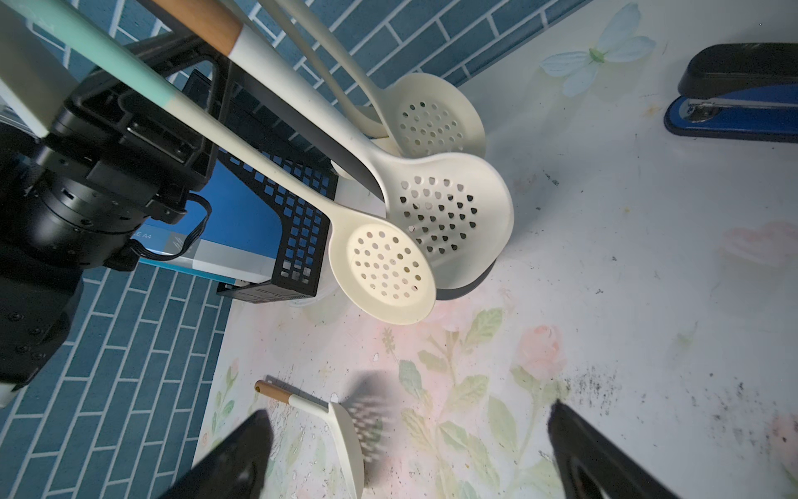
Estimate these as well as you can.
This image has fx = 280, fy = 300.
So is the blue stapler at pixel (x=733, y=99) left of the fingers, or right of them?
right
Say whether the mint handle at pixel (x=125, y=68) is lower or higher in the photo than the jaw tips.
higher
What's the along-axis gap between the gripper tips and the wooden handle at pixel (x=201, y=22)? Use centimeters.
9.0 centimeters
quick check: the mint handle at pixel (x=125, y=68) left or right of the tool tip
left
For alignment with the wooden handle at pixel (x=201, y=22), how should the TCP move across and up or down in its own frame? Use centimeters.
9.0 centimeters left, 12.0 centimeters up
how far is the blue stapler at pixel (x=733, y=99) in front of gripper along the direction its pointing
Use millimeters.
194 millimeters
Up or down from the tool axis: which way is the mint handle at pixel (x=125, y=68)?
up
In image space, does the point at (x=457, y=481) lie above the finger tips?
no
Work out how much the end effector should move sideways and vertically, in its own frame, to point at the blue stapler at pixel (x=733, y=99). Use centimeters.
26.3 centimeters right, 9.5 centimeters up
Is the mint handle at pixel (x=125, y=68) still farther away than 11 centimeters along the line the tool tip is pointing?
no
